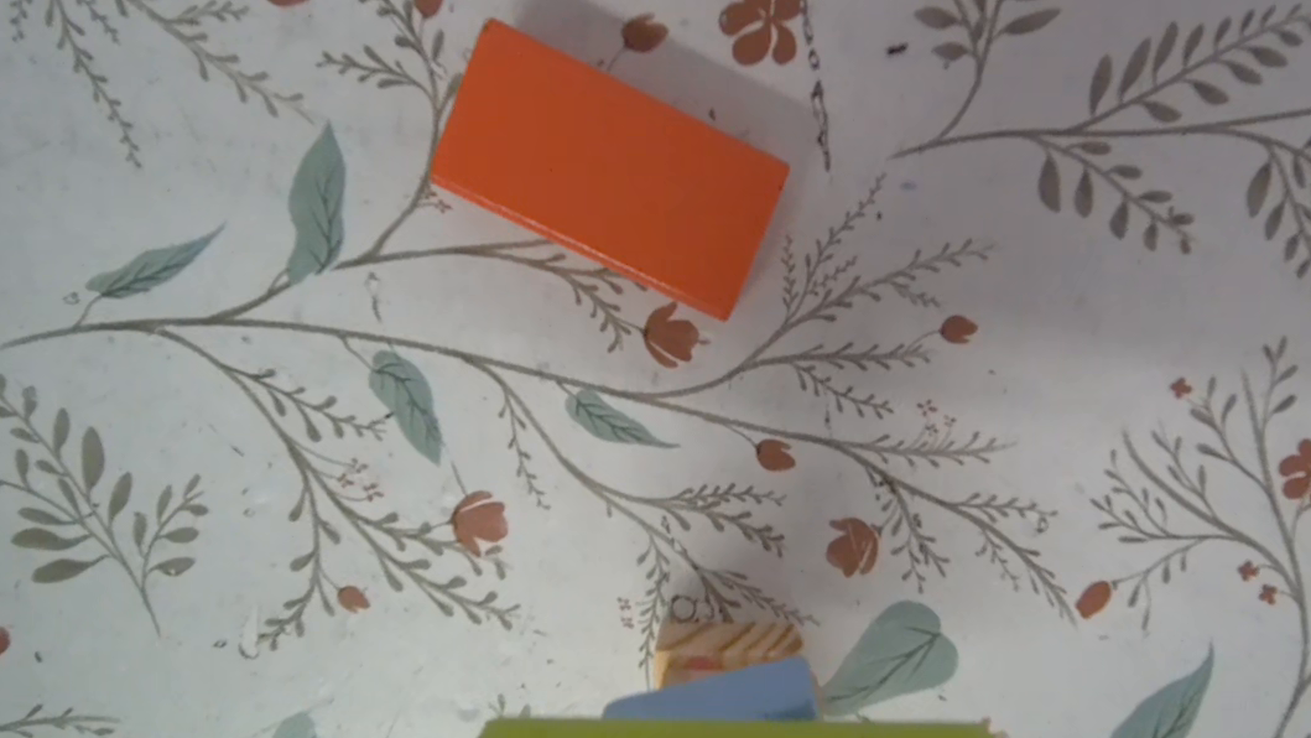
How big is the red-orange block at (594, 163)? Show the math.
True size ≈ 5.9 cm
Opposite edges: (457, 99), (760, 242)
Apparent size = sqrt((760 - 457)^2 + (242 - 99)^2) = 335 px
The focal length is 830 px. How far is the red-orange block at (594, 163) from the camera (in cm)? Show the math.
Distance from the camera = focal length * true size / apparent size = 830 * 5.9 / 335 = 14.6 cm
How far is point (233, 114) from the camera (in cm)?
16.2
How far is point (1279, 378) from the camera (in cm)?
17.2
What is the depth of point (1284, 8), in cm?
16.4
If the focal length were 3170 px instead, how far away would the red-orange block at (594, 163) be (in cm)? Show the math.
Distance from the camera = focal length * true size / apparent size = 3170 * 5.9 / 335 = 55.8 cm
